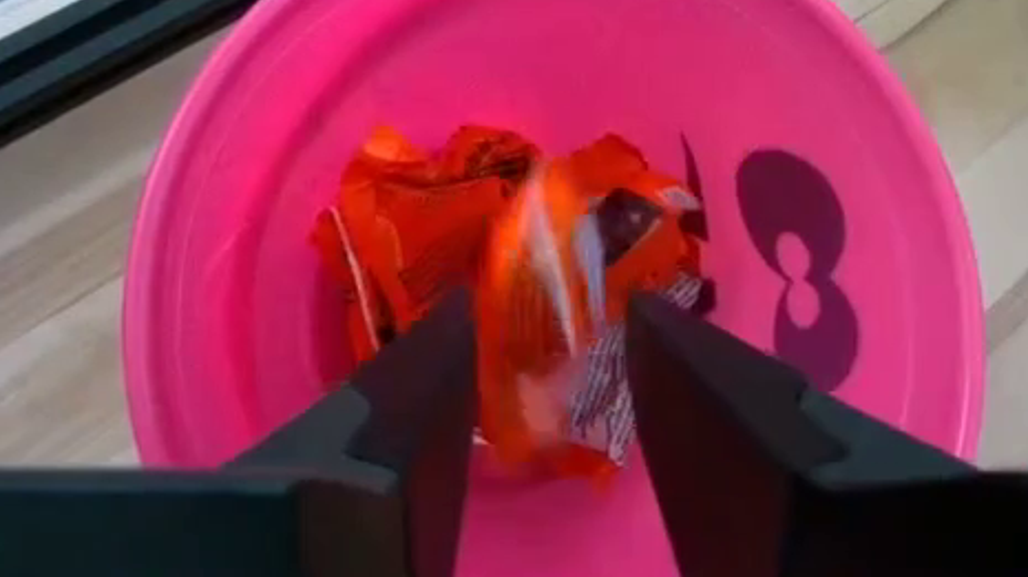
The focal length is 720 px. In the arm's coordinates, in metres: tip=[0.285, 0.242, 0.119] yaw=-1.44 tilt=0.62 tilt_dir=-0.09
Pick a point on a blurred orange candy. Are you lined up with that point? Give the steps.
Blurred orange candy: at (538, 343)
Spot straight below the gripper: (509, 334)
Gap right in the picture ≈ 0.006 m
Gap up in the picture ≈ -0.002 m
Picture right, in the arm's axes = (cos(yaw), sin(yaw)) = (cos(-1.44), sin(-1.44)) = (0.130, -0.991)
Picture up, in the arm's axes = (-sin(yaw), cos(yaw)) = (0.991, 0.130)
Move = gap right * picture right + gap up * picture up = 0.006 * (0.130, -0.991) + (-0.002) * (0.991, 0.130) = (-0.001, -0.006) m
Goal = tip + move = (0.285, 0.242) + (-0.001, -0.006) = (0.284, 0.236) m
Distance to move = sqrt((-0.001)^2 + (-0.006)^2) = 0.006 m
Lined up (within 0.02 m)? 0.006 < 0.02, so yes
